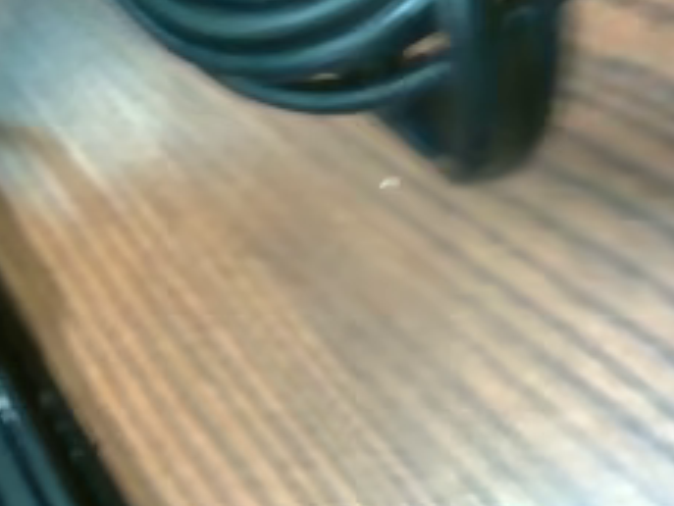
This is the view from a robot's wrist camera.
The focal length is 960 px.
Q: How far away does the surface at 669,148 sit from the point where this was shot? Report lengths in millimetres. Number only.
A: 177
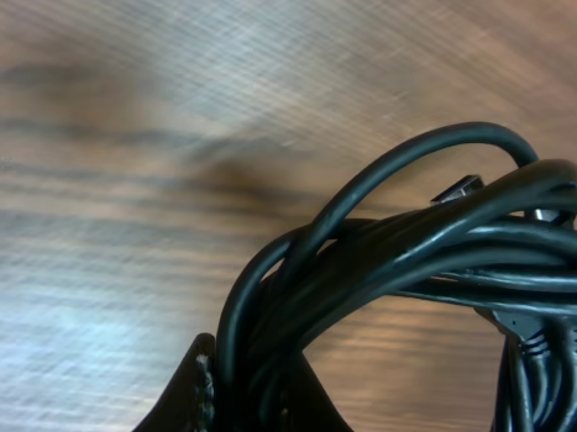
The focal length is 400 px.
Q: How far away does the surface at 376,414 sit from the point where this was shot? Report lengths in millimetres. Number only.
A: 231
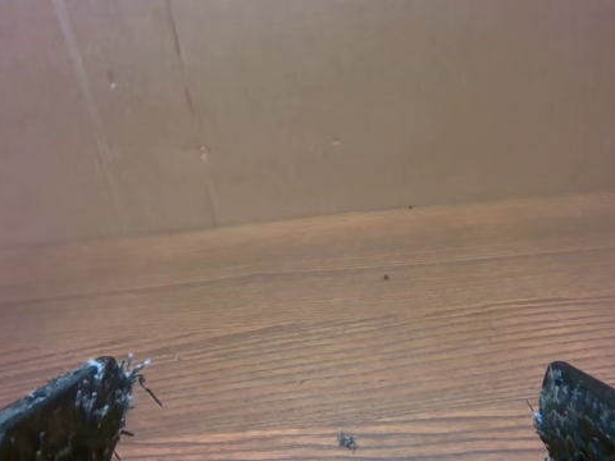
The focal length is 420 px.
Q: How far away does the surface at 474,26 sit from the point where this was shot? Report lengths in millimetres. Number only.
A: 508
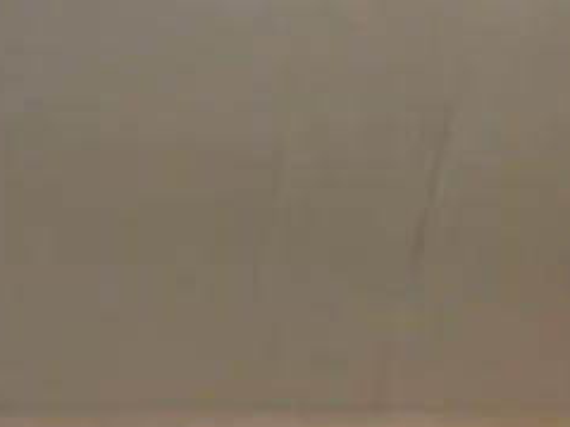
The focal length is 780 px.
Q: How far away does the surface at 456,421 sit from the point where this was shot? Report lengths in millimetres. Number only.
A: 763
